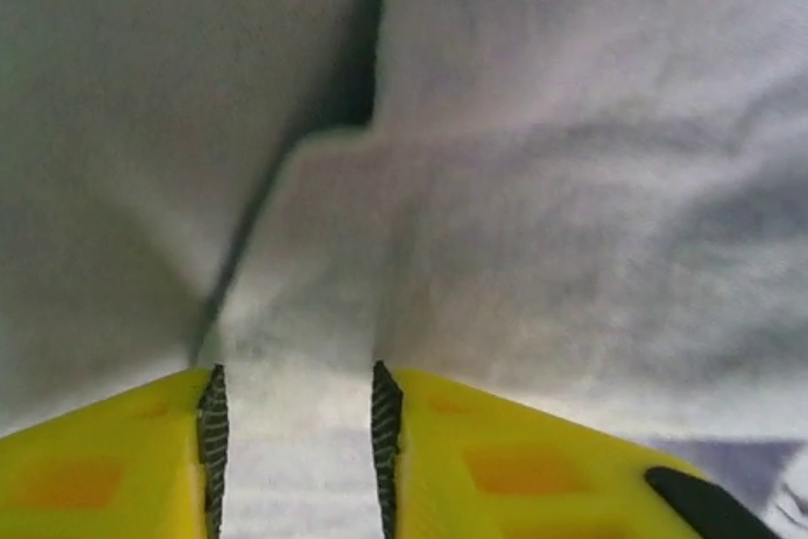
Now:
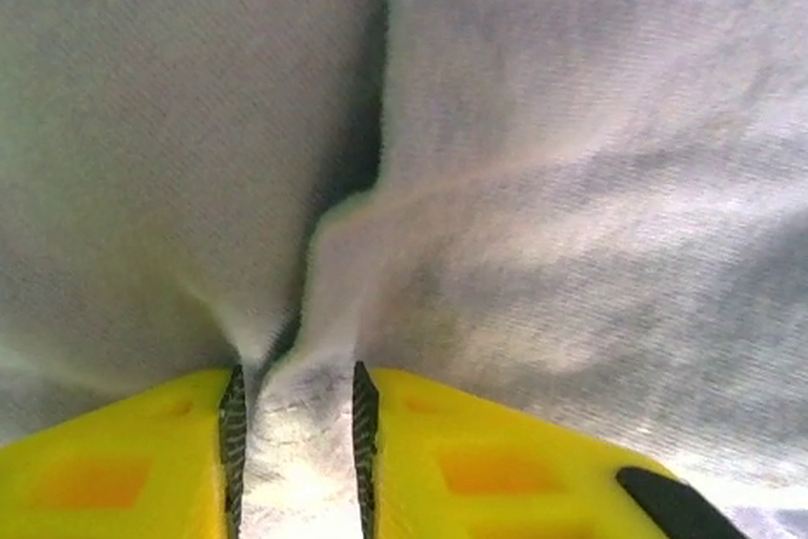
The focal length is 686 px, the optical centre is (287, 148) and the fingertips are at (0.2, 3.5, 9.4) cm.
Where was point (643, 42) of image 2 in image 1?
[582, 25]
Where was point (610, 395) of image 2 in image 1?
[562, 357]
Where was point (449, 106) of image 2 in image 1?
[430, 63]
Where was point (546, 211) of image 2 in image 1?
[496, 173]
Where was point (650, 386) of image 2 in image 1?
[593, 348]
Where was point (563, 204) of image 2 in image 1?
[509, 167]
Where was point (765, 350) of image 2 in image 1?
[679, 312]
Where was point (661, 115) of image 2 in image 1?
[588, 92]
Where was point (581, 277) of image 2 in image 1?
[535, 246]
